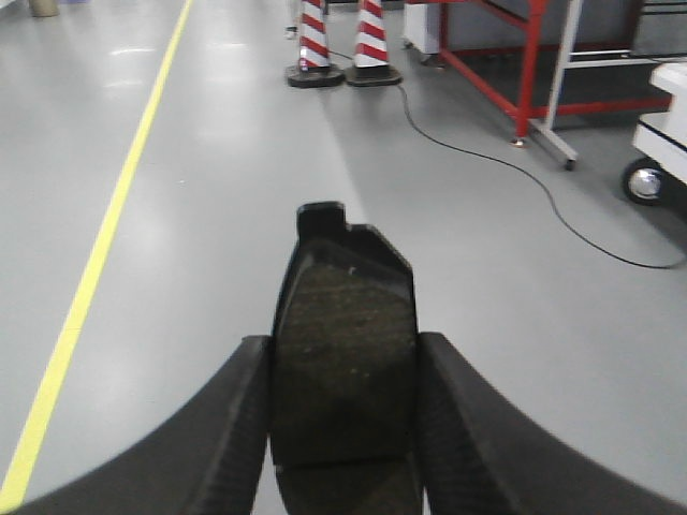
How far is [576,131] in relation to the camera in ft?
9.125

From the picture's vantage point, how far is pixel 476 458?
0.254 ft

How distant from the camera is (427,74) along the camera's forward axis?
361.2 cm

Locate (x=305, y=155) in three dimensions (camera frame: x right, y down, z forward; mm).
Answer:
(-178, -417, 2587)

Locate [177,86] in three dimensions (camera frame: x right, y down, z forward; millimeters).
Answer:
(-1061, -998, 3447)

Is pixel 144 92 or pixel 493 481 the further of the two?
pixel 144 92

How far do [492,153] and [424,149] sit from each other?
0.325 m

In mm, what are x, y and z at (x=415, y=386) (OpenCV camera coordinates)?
(17, 33, 119)

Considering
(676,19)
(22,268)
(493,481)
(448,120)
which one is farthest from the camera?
(448,120)

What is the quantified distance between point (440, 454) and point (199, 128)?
116.32 inches

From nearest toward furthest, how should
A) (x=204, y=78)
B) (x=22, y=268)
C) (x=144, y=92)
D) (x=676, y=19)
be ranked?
(x=22, y=268)
(x=676, y=19)
(x=144, y=92)
(x=204, y=78)

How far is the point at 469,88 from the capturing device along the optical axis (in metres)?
3.349

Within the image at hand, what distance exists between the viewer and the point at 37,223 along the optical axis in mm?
2077

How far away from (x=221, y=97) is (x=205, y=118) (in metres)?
0.343

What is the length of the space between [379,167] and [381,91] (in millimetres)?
1063

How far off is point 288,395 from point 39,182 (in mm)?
2610

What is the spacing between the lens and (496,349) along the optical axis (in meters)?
1.516

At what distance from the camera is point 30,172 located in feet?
8.008

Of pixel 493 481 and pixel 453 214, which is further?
pixel 453 214

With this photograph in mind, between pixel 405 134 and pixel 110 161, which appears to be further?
pixel 405 134

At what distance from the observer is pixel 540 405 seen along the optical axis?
1.354m

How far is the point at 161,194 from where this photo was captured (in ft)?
7.423

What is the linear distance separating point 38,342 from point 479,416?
1.734 meters
